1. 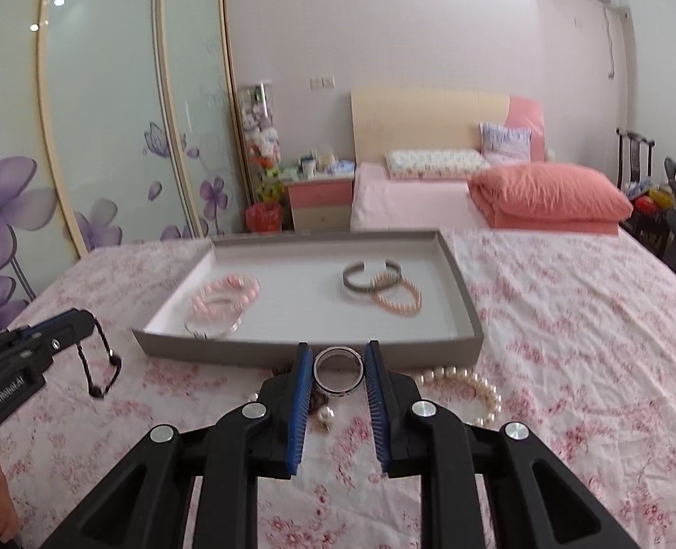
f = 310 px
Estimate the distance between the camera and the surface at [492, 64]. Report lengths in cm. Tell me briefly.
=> Estimated at 165.7cm.
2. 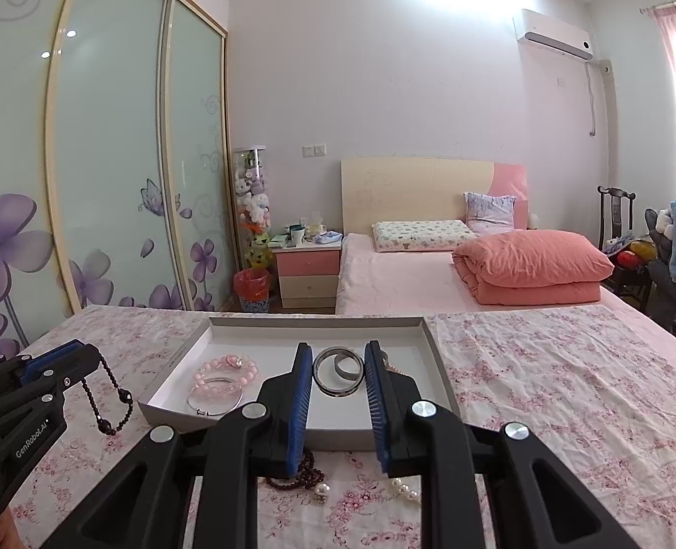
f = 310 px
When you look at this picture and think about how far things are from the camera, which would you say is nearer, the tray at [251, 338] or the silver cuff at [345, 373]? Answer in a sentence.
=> The silver cuff is nearer.
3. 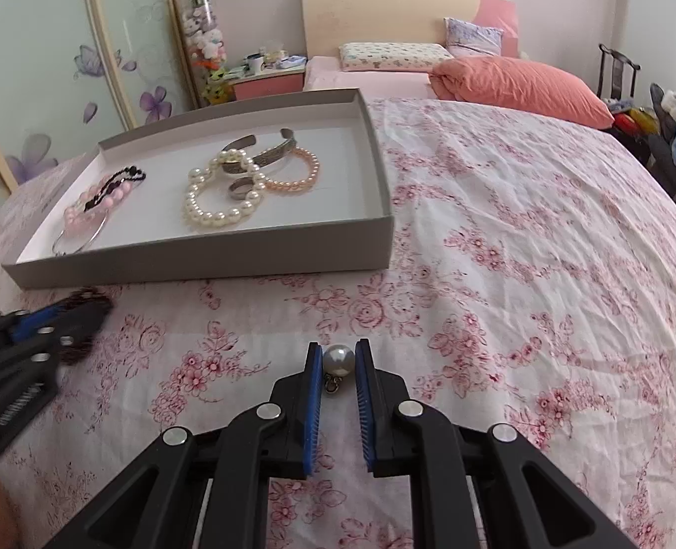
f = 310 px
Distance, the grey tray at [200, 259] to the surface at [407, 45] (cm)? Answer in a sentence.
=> It's about 197.2cm.
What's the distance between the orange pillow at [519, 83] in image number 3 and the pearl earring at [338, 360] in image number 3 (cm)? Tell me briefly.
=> ~113.5cm
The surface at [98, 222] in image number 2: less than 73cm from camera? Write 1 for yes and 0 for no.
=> 0
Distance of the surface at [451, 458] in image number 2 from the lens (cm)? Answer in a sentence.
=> It's roughly 5.5cm from the lens.
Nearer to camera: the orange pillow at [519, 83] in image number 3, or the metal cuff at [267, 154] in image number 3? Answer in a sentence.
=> The metal cuff is nearer.
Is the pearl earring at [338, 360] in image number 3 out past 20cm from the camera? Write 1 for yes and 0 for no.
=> 0
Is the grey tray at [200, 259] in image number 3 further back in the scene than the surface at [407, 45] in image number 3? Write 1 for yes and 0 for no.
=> 0
